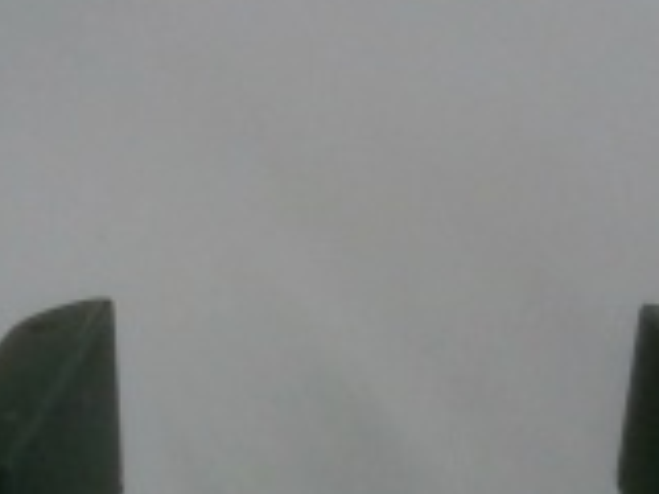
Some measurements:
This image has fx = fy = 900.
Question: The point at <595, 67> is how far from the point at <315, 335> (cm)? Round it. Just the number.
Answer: 12

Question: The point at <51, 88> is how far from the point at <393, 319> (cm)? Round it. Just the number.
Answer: 11

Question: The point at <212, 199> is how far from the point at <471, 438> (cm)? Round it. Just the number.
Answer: 9

